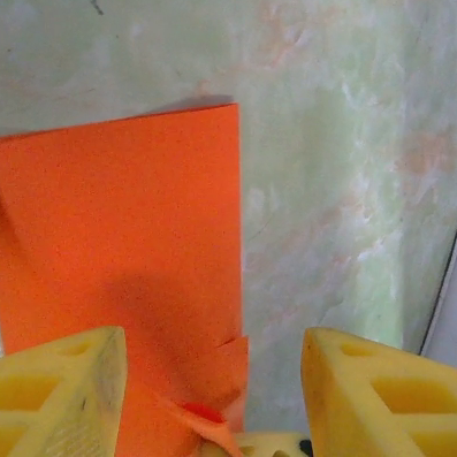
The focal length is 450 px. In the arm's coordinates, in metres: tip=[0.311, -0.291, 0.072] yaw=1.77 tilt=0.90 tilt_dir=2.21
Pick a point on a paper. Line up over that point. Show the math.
Paper: pixel (117, 238)
Spot straight below the gripper: (70, 258)
Offset right in the picture ≈ 0.017 m
Offset up in the picture ≈ 0.003 m
Picture right, in the arm's axes = (cos(yaw), sin(yaw)) = (cos(1.77), sin(1.77)) = (-0.198, 0.980)
Picture up, in the arm's axes = (-sin(yaw), cos(yaw)) = (-0.980, -0.198)
Move = offset right × picture right + offset up × picture up = 0.017 × (-0.198, 0.980) + 0.003 × (-0.980, -0.198) = (-0.006, 0.016) m
New position = tip + move = (0.311, -0.291) + (-0.006, 0.016) = (0.305, -0.275) m
Distance to move = √((-0.006)² + 0.016²) = 0.017 m
Lined up to begin with (within 0.02 m)? 0.017 < 0.02, so yes
